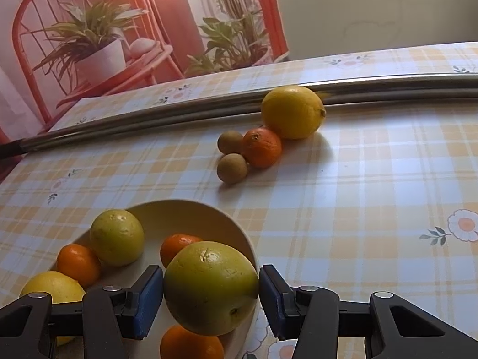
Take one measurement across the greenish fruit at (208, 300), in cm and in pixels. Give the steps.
Actual span ≈ 4.0 cm
Edges: (205, 336), (215, 241)
Apparent span = √((215 − 205)² + (336 − 241)²) = 96 px
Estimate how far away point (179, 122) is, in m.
0.44
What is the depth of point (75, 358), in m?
0.23
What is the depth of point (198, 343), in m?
0.17
